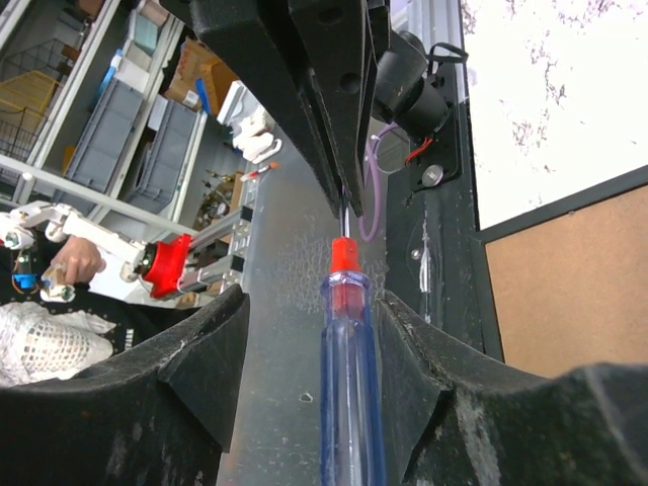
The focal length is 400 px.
How far off are the gripper fingertips from the screwdriver @ (351, 458)?
Options: 0.013 m | 0.057 m | 0.021 m | 0.035 m
-> 0.057 m
